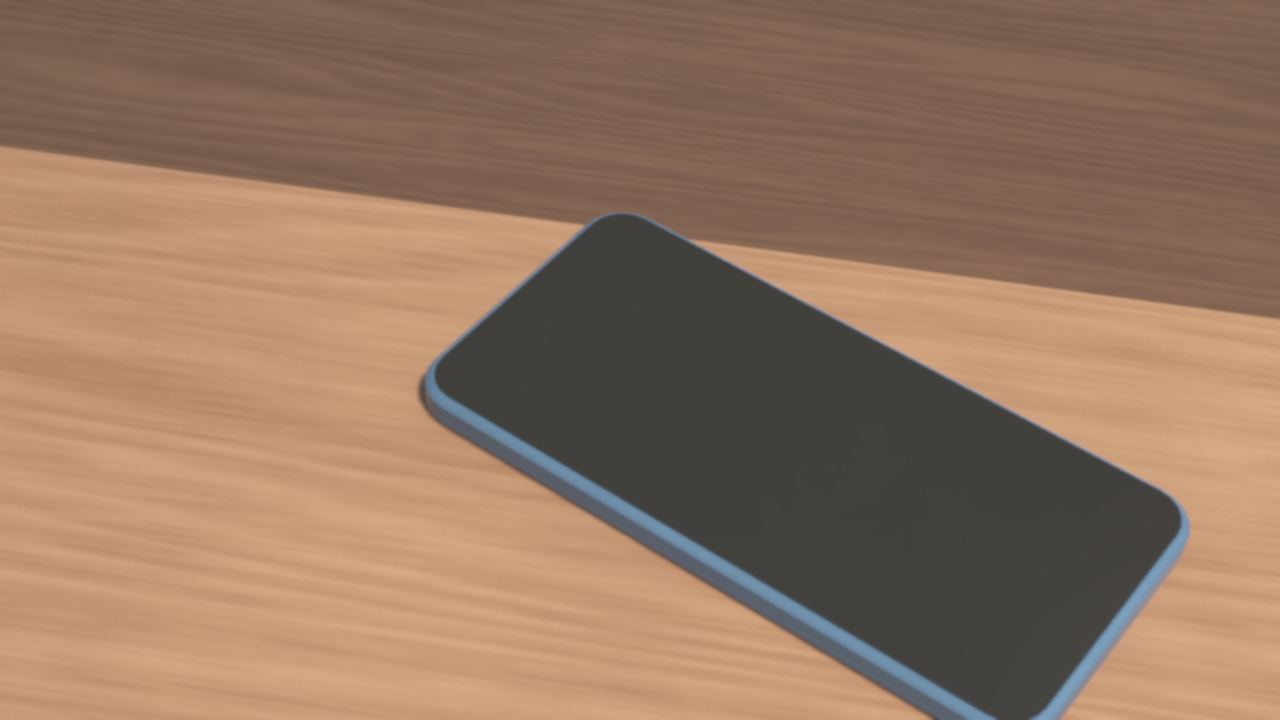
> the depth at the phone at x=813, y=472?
47.3 cm
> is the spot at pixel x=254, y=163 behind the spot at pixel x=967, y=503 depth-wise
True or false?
True
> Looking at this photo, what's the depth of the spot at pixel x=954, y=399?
48.8 cm
